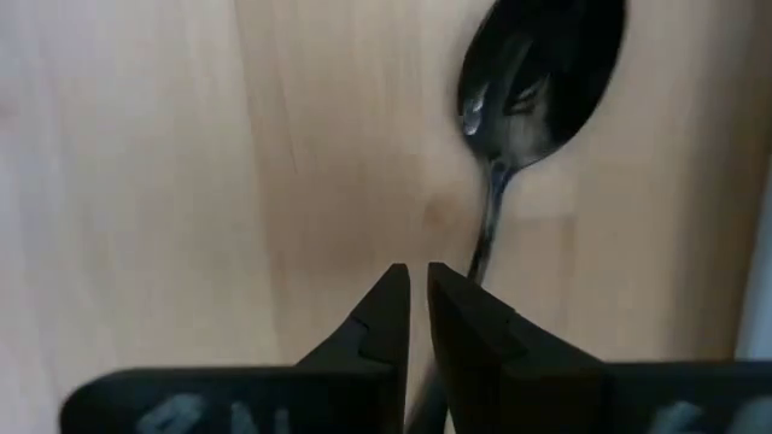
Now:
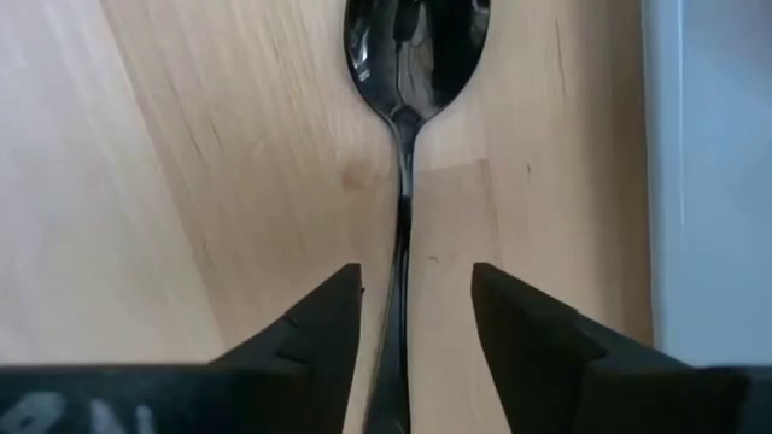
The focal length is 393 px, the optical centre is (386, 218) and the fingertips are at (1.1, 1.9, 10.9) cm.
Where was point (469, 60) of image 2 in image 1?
[582, 113]
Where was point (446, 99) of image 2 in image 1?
[550, 148]
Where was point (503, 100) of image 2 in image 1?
[606, 158]
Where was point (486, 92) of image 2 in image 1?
[590, 147]
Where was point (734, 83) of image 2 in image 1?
out of view
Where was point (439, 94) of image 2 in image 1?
[544, 143]
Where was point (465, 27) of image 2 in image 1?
[583, 82]
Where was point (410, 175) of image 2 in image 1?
[496, 214]
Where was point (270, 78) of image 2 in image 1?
[376, 101]
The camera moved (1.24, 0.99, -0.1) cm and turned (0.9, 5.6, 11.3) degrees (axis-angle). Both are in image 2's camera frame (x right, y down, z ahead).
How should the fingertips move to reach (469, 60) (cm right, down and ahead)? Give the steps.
Match in image 1: (582, 113)
Lens distortion: small
Corrected for the turn = (582, 113) rotated by (-0.9, -5.6, -11.3) degrees = (513, 93)
Disparity in x = 513 - 469 = 44 px
Pixels from centre = 513 - 386 = 127 px
Depth = (focal length * move right - pixels from centre * move ahead) / disparity = (393 * 1.24 - 127 * (-0.1)) / 44 = (487.32 - (-12.7)) / 44 = 500.02 / 44 = 11.4 cm
Right of the camera = (x - centre x) * depth / focal length = (469 - 386) * 11.4 / 393 = 2.4 cm
Down from the camera = (y - centre y) * depth / focal length = (60 - 218) * 11.4 / 393 = -4.6 cm
From the fingertips = (right, down, depth) - fingertips = (2.4, -4.6, 11.4) - (1.1, 1.9, 10.9) = (1.3, -6.5, 0.5) cm
Between the fingers? no
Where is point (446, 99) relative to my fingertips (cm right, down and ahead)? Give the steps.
Match in image 1: (550, 148)
Lens distortion: small
Corrected for the turn = (550, 148) rotated by (-0.9, -5.6, -11.3) degrees = (491, 131)
Disparity in x = 491 - 446 = 45 px
Pixels from centre = 491 - 386 = 105 px
Depth = (focal length * move right - pixels from centre * move ahead) / disparity = (393 * 1.24 - 105 * (-0.1)) / 45 = (487.32 - (-10.5)) / 45 = 497.82 / 45 = 11.1 cm
Right of the camera = (x - centre x) * depth / focal length = (446 - 386) * 11.1 / 393 = 1.7 cm
Down from the camera = (y - centre y) * depth / focal length = (99 - 218) * 11.1 / 393 = -3.4 cm
From the fingertips = (right, down, depth) - fingertips = (1.7, -3.4, 11.1) - (1.1, 1.9, 10.9) = (0.6, -5.3, 0.2) cm
Between the fingers? no
